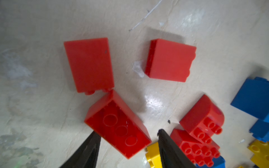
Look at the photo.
Operator: aligned with the upturned red brick at (117, 123) within 0.9cm?
a) Yes b) No
Robot: b
